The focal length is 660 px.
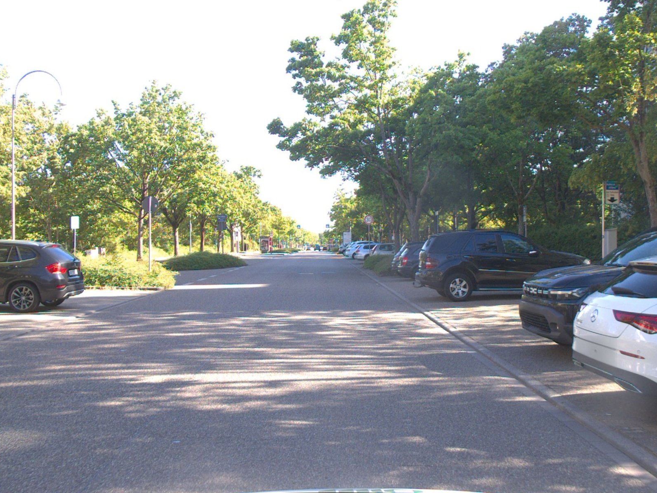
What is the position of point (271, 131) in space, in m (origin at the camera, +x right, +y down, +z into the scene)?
(-2.68, -5.14, 31.06)

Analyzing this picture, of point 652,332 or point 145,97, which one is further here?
point 145,97

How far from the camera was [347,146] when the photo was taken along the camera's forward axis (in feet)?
108

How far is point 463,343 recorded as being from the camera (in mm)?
10217

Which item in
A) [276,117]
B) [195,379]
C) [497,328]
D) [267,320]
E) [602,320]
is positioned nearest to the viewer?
[602,320]

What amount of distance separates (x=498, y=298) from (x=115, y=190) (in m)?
32.4

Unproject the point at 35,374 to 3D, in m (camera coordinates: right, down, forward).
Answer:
(-3.48, 1.45, 7.93)

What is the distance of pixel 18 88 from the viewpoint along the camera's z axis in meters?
26.6

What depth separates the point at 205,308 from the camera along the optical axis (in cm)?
1525

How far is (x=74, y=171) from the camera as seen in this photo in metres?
45.1

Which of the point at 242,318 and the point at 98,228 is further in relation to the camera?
the point at 98,228

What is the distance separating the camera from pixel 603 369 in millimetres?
5775

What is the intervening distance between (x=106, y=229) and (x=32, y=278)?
32267 mm

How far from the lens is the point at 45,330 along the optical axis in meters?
12.0

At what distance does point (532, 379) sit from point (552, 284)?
5.10 ft

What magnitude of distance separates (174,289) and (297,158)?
12.6m

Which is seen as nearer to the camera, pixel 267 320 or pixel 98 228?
pixel 267 320

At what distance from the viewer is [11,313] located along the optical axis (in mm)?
14297

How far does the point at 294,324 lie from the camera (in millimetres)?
12511

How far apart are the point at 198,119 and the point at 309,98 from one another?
18.0 meters

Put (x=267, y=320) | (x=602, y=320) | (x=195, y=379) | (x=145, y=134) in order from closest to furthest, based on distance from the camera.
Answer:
(x=602, y=320) → (x=195, y=379) → (x=267, y=320) → (x=145, y=134)

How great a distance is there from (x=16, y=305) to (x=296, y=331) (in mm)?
7056

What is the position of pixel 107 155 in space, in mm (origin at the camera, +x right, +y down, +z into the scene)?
(-15935, -6220, 48019)
